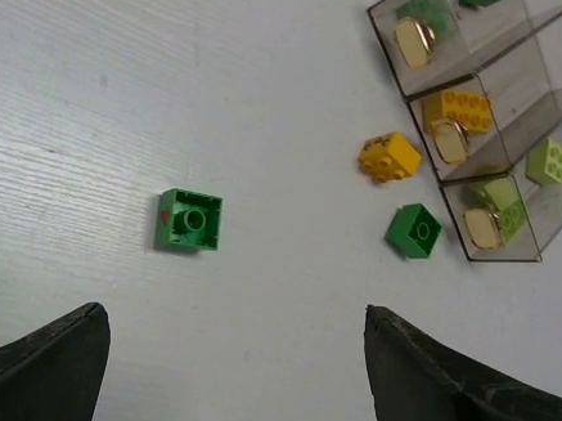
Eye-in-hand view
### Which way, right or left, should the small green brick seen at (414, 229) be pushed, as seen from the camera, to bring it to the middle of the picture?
Left.

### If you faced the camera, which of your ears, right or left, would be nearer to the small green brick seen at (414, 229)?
Left.

